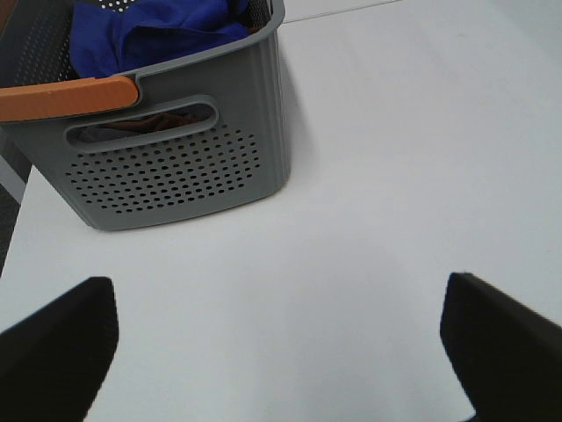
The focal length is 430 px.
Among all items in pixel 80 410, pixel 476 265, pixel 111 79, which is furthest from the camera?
pixel 476 265

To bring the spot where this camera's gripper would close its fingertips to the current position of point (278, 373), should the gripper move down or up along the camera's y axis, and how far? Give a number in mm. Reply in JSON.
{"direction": "down", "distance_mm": 115}

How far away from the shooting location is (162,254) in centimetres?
43.8

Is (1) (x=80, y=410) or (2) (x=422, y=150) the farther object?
(2) (x=422, y=150)

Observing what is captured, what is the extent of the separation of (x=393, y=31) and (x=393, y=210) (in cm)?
33.2

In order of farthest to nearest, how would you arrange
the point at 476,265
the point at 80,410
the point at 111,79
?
1. the point at 476,265
2. the point at 111,79
3. the point at 80,410

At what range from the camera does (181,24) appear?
544mm

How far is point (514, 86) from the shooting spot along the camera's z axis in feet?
1.770

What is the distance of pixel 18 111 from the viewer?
1.018ft

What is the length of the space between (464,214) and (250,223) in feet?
0.697

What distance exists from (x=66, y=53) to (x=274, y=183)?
0.316 metres

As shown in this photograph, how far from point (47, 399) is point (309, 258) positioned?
0.339 m

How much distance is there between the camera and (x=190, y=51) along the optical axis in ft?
1.695

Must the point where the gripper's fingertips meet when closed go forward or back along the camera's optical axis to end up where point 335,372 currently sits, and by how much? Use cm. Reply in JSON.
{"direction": "forward", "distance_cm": 22.7}

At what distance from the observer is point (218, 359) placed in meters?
0.365

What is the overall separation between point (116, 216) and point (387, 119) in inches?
12.93

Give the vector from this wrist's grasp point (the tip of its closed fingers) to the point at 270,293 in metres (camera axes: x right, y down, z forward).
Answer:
(-0.008, 0.061, 0.277)

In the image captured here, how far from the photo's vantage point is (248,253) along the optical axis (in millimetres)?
427

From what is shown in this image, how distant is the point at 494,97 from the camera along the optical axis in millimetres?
531

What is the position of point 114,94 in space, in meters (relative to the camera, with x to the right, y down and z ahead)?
(-0.116, -0.068, 0.307)

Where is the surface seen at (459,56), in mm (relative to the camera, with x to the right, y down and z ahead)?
(243, -182, 590)

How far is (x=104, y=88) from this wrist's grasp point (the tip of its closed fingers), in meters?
0.242

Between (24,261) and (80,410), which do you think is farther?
(24,261)

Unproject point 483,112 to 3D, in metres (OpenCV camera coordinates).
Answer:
(0.241, -0.094, 0.517)

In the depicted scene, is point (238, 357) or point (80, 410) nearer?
point (80, 410)

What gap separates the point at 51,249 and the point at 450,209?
1.354 ft

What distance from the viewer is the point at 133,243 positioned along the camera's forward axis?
1.478 feet
